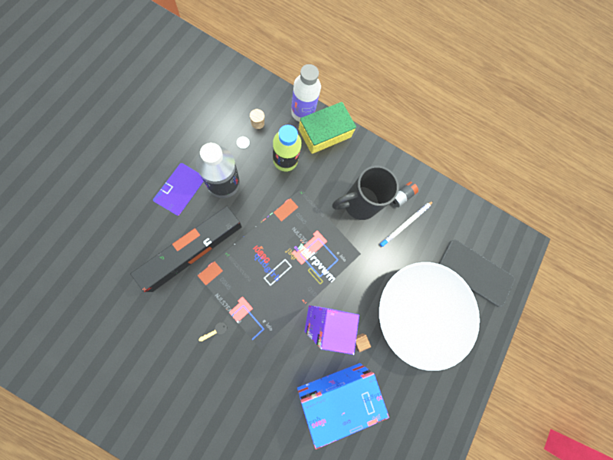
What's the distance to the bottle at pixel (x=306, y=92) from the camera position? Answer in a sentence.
Its depth is about 53.9 centimeters.

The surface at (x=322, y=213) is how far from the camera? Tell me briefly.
Depth: 57.9 centimeters.

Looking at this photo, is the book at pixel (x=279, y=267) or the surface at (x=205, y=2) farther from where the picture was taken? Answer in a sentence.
The surface at (x=205, y=2) is more distant.

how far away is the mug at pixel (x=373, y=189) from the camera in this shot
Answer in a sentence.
The mug at pixel (x=373, y=189) sits about 59.7 centimeters away.

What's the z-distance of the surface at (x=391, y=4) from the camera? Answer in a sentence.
It's 187.1 centimeters away.

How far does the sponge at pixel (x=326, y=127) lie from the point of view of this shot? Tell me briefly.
Depth: 58.4 centimeters.

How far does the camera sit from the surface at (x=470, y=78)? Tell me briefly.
182.3 centimeters from the camera.

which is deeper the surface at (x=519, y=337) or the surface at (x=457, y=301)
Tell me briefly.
The surface at (x=519, y=337), I'd say.

